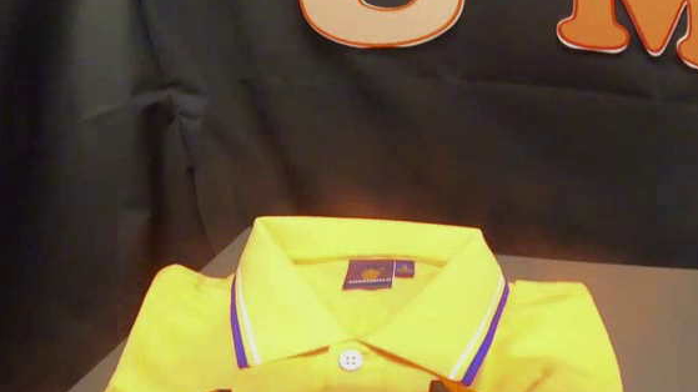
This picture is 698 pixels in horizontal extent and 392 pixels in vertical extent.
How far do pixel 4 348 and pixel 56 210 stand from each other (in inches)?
10.77

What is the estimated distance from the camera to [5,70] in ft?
1.217

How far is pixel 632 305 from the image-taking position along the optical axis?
26.2 cm

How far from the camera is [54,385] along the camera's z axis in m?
0.468

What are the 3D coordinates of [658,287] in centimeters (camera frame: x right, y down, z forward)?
(28.0, 8.7, 27.0)

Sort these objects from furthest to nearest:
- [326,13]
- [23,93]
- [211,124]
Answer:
[211,124]
[326,13]
[23,93]

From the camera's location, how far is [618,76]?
507mm

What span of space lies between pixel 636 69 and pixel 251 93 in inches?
27.02

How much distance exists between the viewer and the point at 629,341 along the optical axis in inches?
8.87

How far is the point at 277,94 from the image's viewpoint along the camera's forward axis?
0.714 meters

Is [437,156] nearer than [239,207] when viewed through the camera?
Yes

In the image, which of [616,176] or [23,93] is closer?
[23,93]

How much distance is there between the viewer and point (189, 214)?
0.753 metres

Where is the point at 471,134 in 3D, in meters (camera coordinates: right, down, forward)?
(0.203, -0.119, 0.640)

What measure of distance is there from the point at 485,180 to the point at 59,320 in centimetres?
76.7

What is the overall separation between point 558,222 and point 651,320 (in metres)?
0.436

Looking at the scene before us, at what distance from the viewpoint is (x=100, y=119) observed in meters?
0.551
